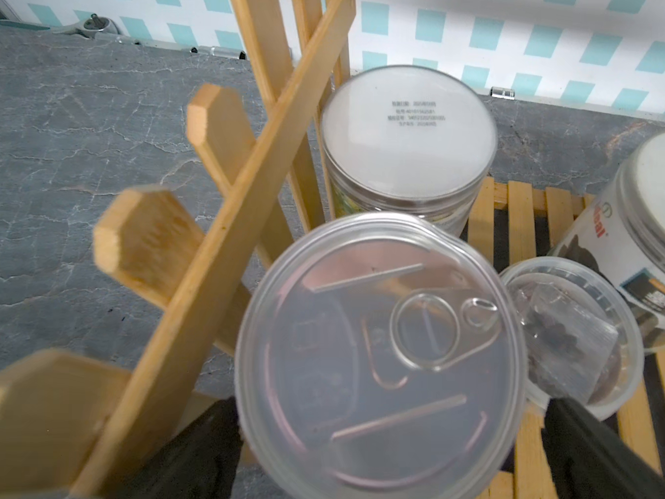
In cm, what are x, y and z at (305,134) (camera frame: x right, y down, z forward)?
(-1.1, -4.9, 15.2)

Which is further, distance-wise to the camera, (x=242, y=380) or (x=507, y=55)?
(x=507, y=55)

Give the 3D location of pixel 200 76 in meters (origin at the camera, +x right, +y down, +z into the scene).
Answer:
(-0.136, -0.173, 0.372)

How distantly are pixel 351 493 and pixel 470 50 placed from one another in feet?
1.29

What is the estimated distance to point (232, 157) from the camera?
104 mm

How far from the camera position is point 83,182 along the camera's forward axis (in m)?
0.32

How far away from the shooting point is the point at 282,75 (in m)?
0.12

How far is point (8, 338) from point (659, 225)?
1.242ft

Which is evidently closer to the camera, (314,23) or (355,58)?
(314,23)

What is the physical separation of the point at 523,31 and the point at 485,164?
273mm

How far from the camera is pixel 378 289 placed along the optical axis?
95 mm

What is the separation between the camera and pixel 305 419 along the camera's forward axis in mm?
83

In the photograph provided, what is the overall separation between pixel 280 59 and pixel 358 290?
0.267ft

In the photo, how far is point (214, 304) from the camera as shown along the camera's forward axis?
0.331 feet

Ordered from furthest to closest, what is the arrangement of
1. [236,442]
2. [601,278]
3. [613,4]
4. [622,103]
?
[622,103], [613,4], [601,278], [236,442]

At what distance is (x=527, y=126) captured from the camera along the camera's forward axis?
0.30 m

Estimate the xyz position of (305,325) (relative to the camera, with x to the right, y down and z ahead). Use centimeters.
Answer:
(-0.6, 1.9, 9.3)

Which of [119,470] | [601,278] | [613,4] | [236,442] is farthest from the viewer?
[613,4]

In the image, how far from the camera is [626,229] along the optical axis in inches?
5.13

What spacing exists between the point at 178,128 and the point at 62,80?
0.490 ft

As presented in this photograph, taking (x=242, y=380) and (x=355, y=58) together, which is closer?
(x=242, y=380)

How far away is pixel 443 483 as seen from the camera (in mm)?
73

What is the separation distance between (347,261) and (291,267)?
0.054 feet
